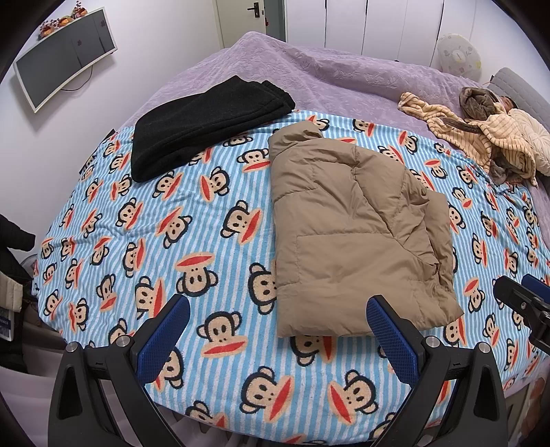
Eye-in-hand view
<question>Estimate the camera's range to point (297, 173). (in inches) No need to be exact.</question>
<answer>13 inches.</answer>
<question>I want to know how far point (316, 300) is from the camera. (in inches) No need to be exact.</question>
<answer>10 inches.</answer>
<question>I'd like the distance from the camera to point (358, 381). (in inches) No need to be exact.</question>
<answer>10 inches.</answer>
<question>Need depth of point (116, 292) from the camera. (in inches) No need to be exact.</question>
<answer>13 inches.</answer>
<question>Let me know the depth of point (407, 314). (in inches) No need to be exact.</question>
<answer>10 inches.</answer>
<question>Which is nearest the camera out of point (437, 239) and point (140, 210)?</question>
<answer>Point (437, 239).</answer>
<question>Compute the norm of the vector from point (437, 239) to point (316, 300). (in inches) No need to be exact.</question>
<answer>10 inches.</answer>
